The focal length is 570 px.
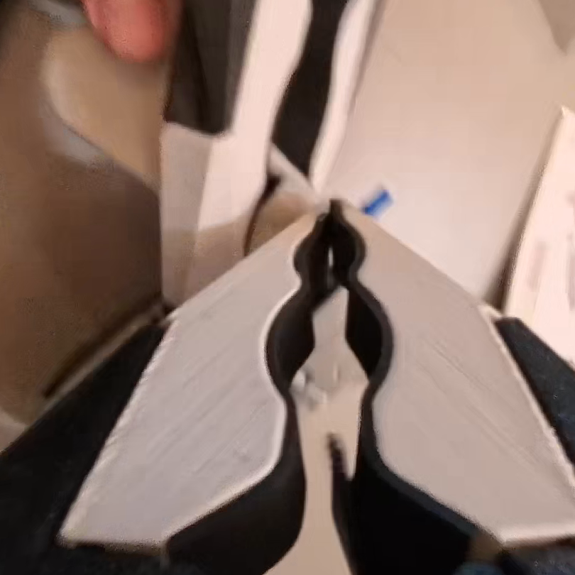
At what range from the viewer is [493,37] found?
0.812ft

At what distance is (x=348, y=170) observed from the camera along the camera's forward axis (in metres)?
0.238

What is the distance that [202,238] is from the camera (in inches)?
5.31

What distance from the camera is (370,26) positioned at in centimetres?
17.4

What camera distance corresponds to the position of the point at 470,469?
7.0 cm

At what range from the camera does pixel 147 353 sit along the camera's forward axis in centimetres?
9.2

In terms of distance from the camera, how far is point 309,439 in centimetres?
25.3
